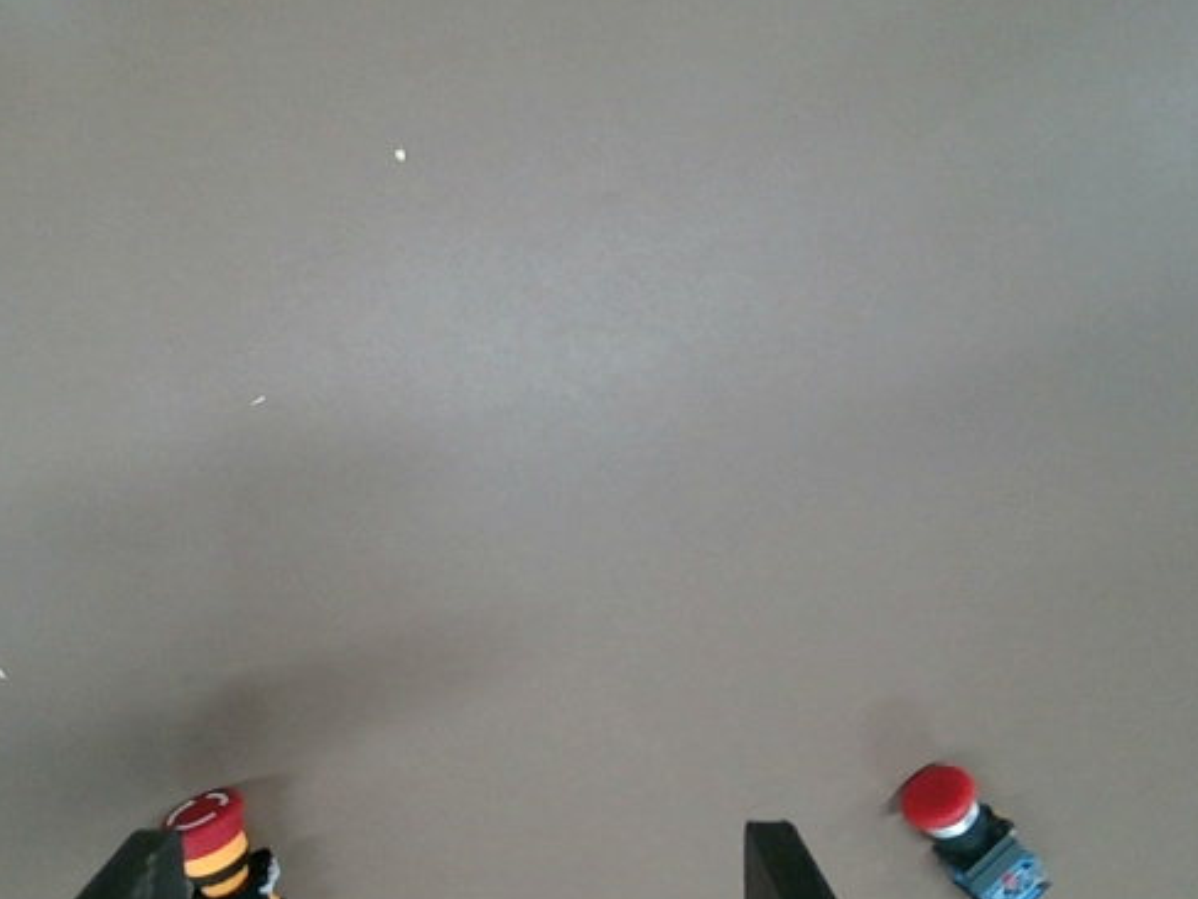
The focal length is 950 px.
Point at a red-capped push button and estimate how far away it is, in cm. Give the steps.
Position in the image: (941, 804)
Edge pixels: (915, 774), (967, 826)
Span in the image = √((967 - 915)² + (826 - 774)²) = 74 px
Physical span ≈ 3.5 cm
Distance from the camera = focal length · physical span / span in the image = 950 · 3.5 / 74 = 44.9 cm
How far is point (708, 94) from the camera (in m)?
0.445
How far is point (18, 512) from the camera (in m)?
0.416
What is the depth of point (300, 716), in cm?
44.2
